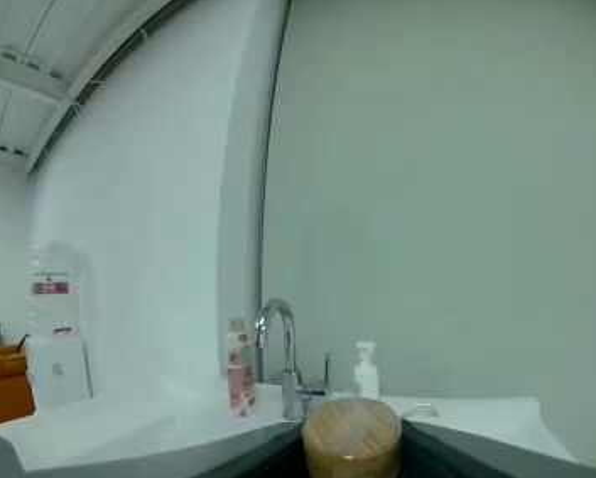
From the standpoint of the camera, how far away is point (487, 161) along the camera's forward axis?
567 millimetres

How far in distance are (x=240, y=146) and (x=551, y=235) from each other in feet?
3.030

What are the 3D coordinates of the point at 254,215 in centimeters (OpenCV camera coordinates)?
(-14.4, -7.8, 86.1)

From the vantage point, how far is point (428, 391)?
511mm

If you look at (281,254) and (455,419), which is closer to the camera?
(455,419)

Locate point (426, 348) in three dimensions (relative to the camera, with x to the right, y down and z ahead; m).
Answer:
(0.318, 0.270, 0.541)

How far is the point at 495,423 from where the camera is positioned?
1.007 feet

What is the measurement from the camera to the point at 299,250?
773 mm

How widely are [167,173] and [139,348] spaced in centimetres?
63.2

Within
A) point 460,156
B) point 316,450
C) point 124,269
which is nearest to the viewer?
point 316,450

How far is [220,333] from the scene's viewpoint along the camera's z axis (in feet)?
2.212

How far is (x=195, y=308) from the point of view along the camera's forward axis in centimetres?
71.5

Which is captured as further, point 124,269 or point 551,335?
point 124,269

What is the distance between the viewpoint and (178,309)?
0.752 metres

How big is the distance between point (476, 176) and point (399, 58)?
0.504m

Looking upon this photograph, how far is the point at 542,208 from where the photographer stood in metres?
0.473

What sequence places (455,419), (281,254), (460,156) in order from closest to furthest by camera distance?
(455,419) → (460,156) → (281,254)

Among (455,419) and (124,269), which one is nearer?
(455,419)

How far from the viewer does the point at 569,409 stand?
0.315 metres

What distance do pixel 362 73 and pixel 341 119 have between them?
0.197 meters

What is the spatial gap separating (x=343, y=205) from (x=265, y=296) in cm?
36.8

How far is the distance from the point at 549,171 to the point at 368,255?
552 millimetres

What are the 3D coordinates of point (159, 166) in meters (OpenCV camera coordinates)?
(-0.510, -0.276, 0.930)
